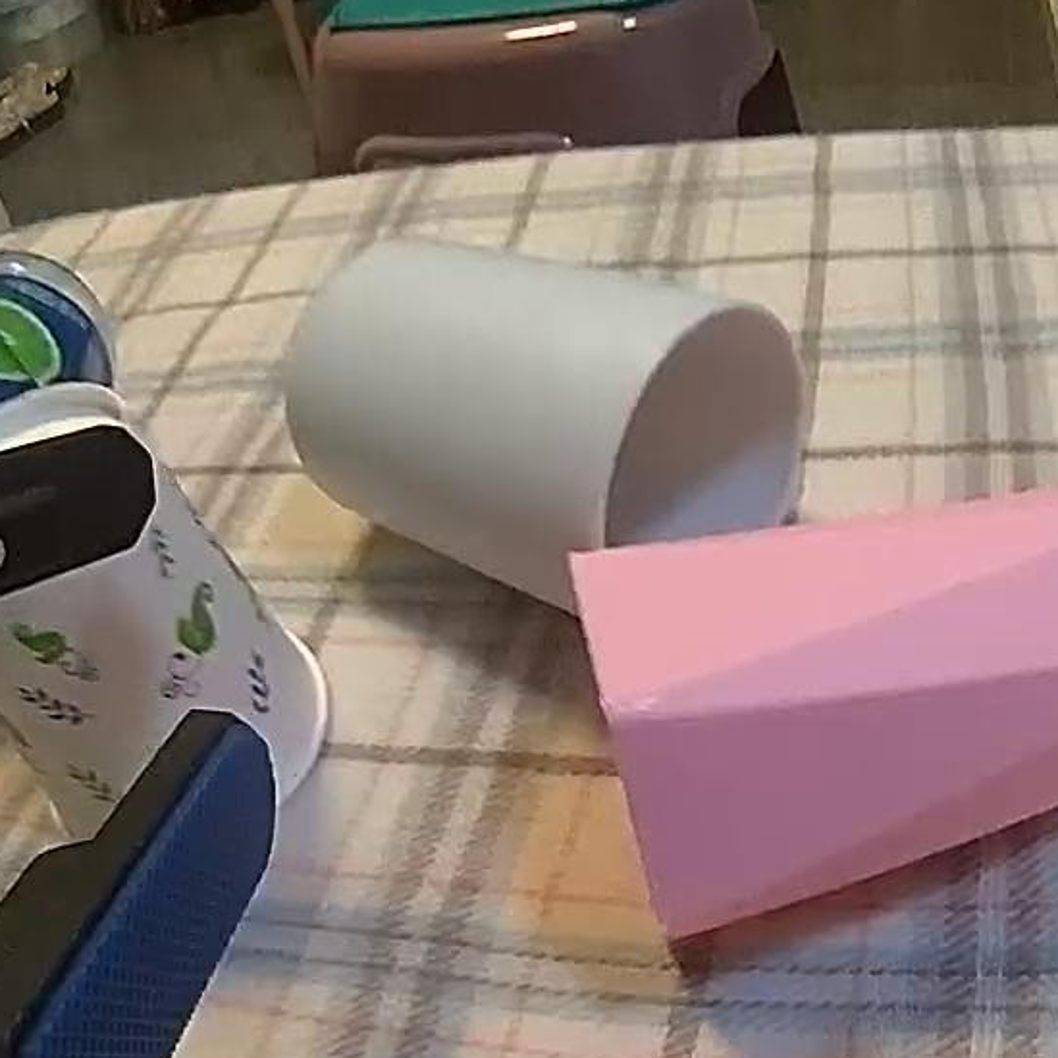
Input: Were the smooth white cup located at [546, 424] and the faceted pink cup located at [891, 690] swapped, would the camera then see the faceted pink cup located at [891, 690] to the left or right of the smooth white cup located at [546, 424]?
Output: left
Input: Shifting the faceted pink cup located at [891, 690] which way, left or right in the camera view, would widen the horizontal gap between it and the smooth white cup located at [546, 424]?
Output: right
